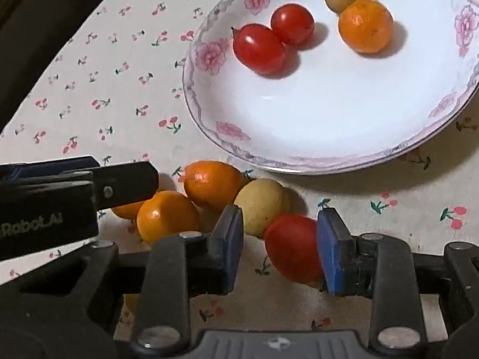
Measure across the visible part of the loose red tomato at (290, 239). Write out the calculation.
Actual span ≈ 3.4 cm
Endpoints: (287, 213), (296, 283)
Span in pixels = √((296 - 287)² + (283 - 213)²) = 71 px
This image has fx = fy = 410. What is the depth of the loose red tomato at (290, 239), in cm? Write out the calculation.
Distance = focal length × actual span / span in pixels = 410 × 3.4 / 71 = 19.6 cm
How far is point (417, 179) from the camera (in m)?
0.204
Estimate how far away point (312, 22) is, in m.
0.265
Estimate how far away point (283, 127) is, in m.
0.241
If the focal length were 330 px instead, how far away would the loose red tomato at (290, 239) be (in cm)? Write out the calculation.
Distance = focal length × actual span / span in pixels = 330 × 3.4 / 71 = 15.8 cm
